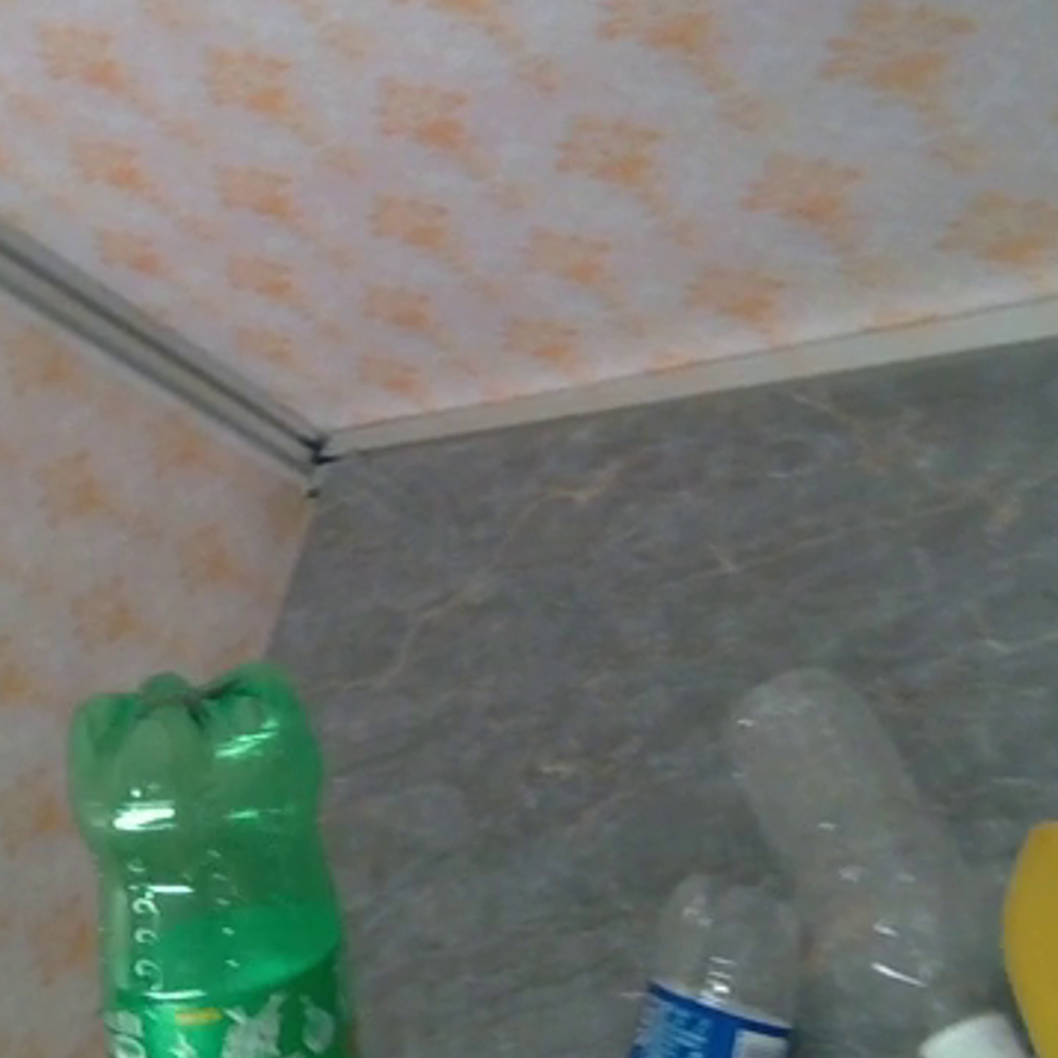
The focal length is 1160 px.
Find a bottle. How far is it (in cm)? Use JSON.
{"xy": [191, 777], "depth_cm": 26.8}
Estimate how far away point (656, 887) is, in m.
0.540
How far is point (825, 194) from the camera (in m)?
0.550
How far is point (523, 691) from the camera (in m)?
0.654
